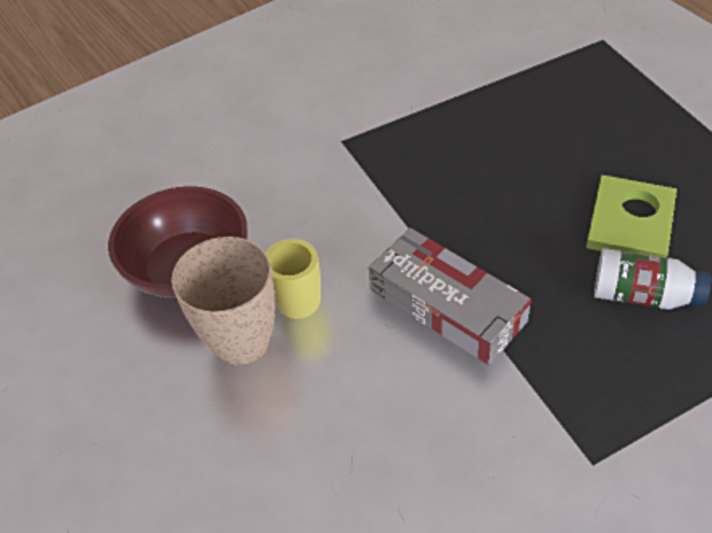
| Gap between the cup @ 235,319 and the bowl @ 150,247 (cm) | 1.1cm |
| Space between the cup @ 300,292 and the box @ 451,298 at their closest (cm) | 4.2cm |
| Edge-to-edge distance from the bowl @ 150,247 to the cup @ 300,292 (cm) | 3.0cm |
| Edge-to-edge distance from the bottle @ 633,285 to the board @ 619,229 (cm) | 2.1cm |
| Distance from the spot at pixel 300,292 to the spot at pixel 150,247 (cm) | 17.1cm |
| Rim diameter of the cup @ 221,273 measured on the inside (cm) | 7.3cm |
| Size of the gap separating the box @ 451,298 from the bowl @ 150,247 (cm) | 11.0cm |
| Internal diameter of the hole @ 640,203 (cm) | 3.6cm |
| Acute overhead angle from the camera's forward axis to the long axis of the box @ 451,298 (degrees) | 44° |
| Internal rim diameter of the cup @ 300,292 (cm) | 3.6cm |
